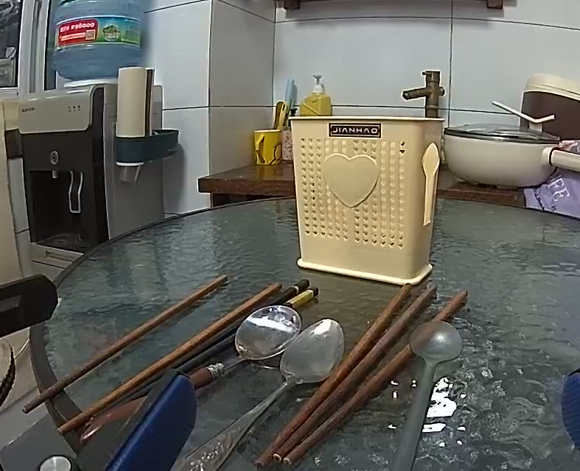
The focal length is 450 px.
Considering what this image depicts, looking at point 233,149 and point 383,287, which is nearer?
point 383,287

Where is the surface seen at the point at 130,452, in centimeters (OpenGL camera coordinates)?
(-3.4, -4.3, -8.1)

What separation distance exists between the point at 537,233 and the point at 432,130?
12.68 inches

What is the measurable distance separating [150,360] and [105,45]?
1008mm

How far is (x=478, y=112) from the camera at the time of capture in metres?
1.286

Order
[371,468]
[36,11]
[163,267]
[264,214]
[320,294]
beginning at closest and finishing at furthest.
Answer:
[371,468] → [320,294] → [163,267] → [264,214] → [36,11]

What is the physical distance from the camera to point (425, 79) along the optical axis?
4.344 ft

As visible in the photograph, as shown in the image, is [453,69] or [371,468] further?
[453,69]

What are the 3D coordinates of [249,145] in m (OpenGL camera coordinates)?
(-0.132, 0.281, -1.406)

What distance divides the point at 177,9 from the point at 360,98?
0.647 metres

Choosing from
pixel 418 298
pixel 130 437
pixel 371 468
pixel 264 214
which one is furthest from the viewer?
pixel 264 214

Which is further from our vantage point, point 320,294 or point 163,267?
point 163,267

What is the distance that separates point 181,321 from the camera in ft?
1.206

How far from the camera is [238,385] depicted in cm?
27.3

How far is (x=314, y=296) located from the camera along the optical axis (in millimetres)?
400

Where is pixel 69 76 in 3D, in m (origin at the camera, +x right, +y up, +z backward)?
(-0.617, 0.421, -1.081)

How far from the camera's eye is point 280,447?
208 millimetres

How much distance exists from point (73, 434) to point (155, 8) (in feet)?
4.106

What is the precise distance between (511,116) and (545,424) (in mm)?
1267

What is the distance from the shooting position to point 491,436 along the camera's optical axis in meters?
0.205

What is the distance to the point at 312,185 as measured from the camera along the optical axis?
17.70 inches

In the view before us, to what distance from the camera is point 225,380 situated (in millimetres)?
279

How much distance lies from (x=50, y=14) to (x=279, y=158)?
893mm
